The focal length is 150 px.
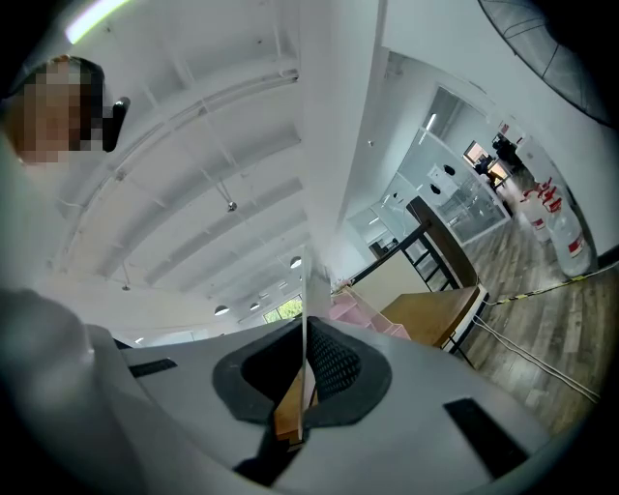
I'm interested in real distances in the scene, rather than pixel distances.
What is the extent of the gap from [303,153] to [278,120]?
0.880 meters

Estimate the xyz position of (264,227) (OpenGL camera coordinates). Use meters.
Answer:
(-1.261, 0.482, -4.259)

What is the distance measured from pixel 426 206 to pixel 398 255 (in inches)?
30.00

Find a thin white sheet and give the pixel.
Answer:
(305, 281)

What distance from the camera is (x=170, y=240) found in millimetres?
2603

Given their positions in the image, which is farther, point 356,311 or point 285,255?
point 285,255

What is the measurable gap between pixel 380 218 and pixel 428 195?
1491mm

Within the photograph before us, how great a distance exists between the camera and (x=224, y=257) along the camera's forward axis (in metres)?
4.189

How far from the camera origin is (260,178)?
9.343 feet

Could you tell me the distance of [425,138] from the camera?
2.029m

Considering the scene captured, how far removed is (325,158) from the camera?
2217mm

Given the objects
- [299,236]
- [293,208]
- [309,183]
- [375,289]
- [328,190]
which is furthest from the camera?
[299,236]

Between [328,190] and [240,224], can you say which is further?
[240,224]

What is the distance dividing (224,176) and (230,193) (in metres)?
0.485

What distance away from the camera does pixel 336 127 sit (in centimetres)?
157.9

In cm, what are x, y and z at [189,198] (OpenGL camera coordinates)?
(-211.2, 81.2, -214.5)

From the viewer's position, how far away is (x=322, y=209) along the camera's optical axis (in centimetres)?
354.8

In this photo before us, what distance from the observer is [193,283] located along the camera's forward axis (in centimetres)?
407.4
